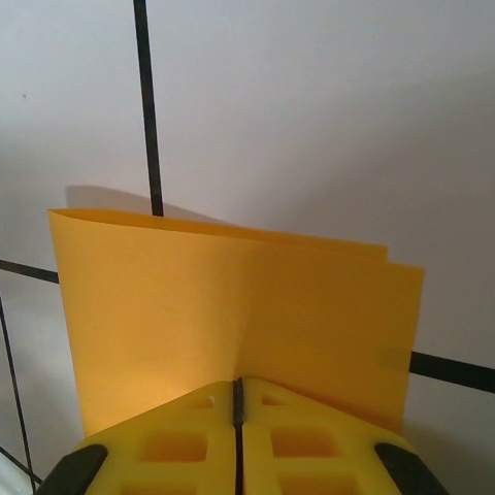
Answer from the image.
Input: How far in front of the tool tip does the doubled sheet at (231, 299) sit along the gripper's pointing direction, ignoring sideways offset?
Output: 7 mm
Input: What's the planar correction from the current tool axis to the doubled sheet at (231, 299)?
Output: 2 mm left, then 24 mm up
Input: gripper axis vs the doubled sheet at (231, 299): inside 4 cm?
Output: yes
